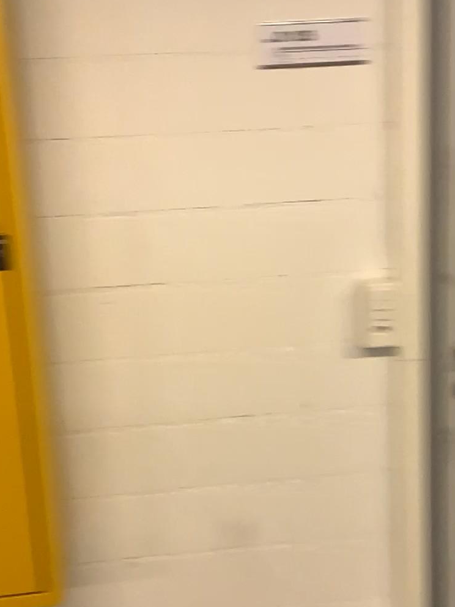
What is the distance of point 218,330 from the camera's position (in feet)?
6.69

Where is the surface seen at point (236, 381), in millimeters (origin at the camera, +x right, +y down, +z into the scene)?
(20, 165, 2066)

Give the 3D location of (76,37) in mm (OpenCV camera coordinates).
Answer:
(-289, -510, 1877)

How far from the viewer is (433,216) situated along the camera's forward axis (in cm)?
204

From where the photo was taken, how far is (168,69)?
191 cm

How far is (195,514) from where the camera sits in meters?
2.12

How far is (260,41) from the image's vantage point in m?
1.93

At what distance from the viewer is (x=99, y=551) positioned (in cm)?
210

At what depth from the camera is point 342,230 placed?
2027 millimetres

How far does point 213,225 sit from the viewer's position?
1992mm

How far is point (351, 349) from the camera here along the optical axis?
206 centimetres

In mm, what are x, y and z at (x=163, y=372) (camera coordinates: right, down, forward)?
(-133, 143, 2040)
